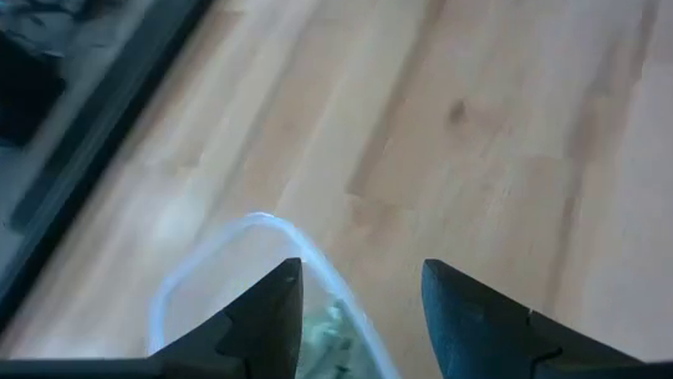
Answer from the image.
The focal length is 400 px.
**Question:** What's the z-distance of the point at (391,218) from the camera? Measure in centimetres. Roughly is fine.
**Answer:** around 22 cm

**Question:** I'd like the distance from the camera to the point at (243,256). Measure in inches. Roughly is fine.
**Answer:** around 10 in

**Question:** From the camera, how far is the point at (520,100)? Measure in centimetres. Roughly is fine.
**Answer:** around 23 cm

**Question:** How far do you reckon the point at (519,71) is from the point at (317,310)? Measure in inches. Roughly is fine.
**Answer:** around 7 in

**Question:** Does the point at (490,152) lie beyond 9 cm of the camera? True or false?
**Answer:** true

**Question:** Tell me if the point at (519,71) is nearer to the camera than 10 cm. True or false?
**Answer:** false

